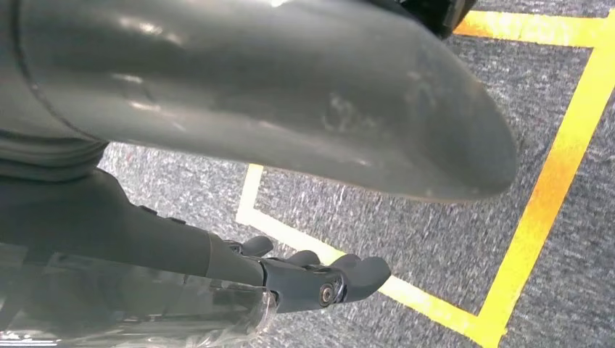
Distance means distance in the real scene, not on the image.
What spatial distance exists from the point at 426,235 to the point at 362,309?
0.688 feet

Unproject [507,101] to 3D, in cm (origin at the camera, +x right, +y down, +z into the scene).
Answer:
(34.9, -12.4, 56.3)

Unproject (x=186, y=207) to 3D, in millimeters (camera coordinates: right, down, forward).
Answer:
(-357, 102, 952)

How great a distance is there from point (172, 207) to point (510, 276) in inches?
34.37

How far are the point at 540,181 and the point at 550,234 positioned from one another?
0.288 ft

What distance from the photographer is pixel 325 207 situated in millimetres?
729

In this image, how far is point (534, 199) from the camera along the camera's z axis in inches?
21.30

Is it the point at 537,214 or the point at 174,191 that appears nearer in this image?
the point at 537,214

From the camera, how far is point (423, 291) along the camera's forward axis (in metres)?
0.622

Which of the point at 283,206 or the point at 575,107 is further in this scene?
the point at 283,206

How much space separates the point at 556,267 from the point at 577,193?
0.403ft

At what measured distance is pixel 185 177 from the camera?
95.8 cm

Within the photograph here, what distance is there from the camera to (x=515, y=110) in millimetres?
555

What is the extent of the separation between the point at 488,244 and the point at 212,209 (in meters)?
0.671

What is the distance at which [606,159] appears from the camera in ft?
1.631

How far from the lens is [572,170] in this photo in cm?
51.8

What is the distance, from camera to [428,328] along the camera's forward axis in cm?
61.5

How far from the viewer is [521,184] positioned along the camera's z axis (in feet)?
1.801

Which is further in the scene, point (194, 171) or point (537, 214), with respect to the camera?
point (194, 171)

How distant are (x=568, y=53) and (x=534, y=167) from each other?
19.1 cm

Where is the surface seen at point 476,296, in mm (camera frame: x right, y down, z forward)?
(302, 222, 577)
